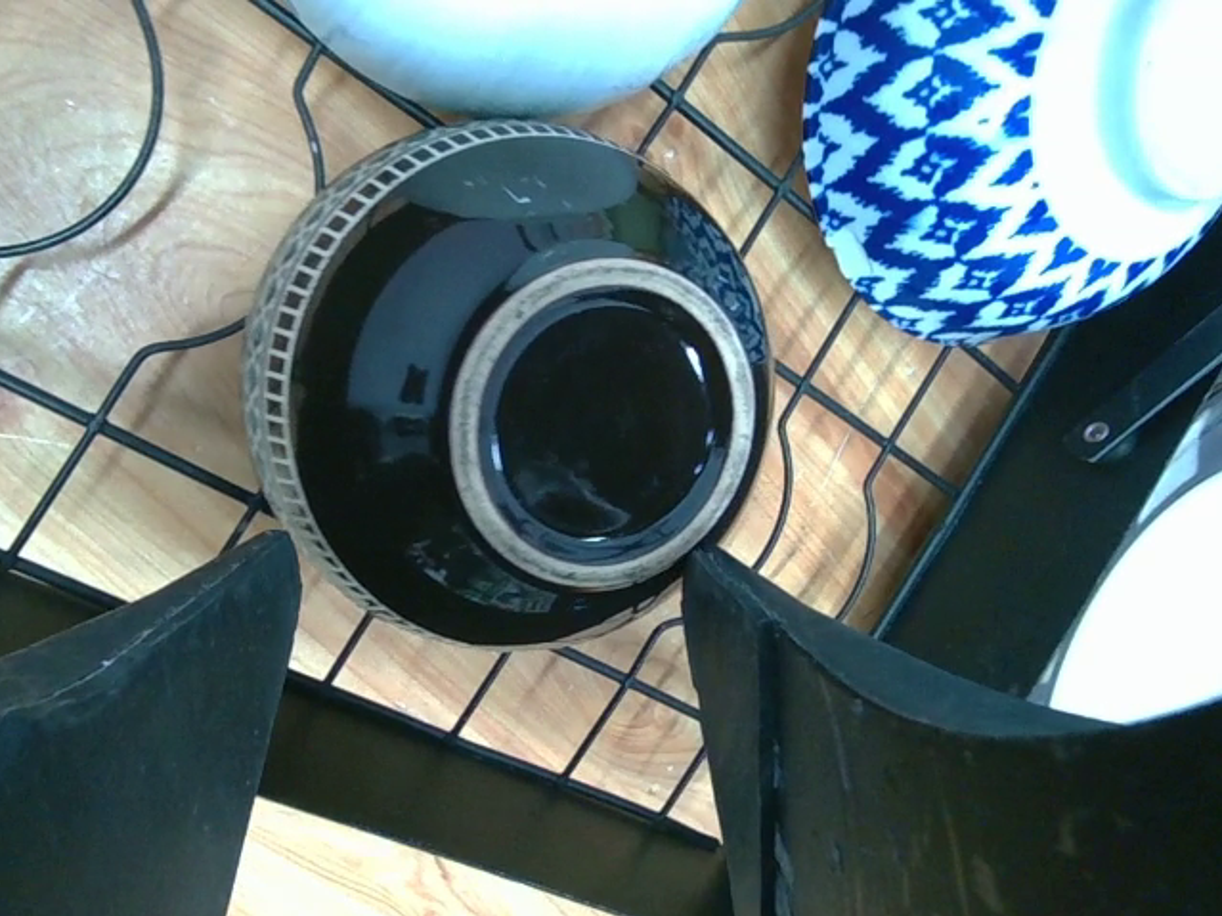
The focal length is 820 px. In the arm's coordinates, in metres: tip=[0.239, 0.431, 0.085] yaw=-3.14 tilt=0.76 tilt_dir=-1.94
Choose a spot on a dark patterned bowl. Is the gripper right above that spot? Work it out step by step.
Dark patterned bowl: at (507, 348)
Going straight down, the gripper lands at: (486, 553)
Gap right in the picture ≈ -0.001 m
Gap up in the picture ≈ 0.038 m
Picture right, in the arm's axes = (cos(yaw), sin(yaw)) = (cos(-3.14), sin(-3.14)) = (-1.000, -0.002)
Picture up, in the arm's axes = (-sin(yaw), cos(yaw)) = (0.002, -1.000)
Move = gap right × picture right + gap up × picture up = -0.001 × (-1.000, -0.002) + 0.038 × (0.002, -1.000) = (0.001, -0.038) m
New position = tip + move = (0.239, 0.431) + (0.001, -0.038) = (0.240, 0.393) m
Distance to move = √(0.001² + (-0.038)²) = 0.038 m
Lined up (within 0.02 m)? 0.038 ≥ 0.02, so no
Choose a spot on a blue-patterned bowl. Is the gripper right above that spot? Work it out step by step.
Blue-patterned bowl: at (1043, 132)
Going straight down, the gripper lands at: (486, 553)
Gap right in the picture ≈ 0.117 m
Gap up in the picture ≈ 0.079 m
Picture right, in the arm's axes = (cos(yaw), sin(yaw)) = (cos(-3.14), sin(-3.14)) = (-1.000, -0.002)
Picture up, in the arm's axes = (-sin(yaw), cos(yaw)) = (0.002, -1.000)
Move = gap right × picture right + gap up × picture up = 0.117 × (-1.000, -0.002) + 0.079 × (0.002, -1.000) = (-0.117, -0.079) m
New position = tip + move = (0.239, 0.431) + (-0.117, -0.079) = (0.122, 0.352) m
Distance to move = √((-0.117)² + (-0.079)²) = 0.141 m
Lined up (within 0.02 m)? 0.141 ≥ 0.02, so no
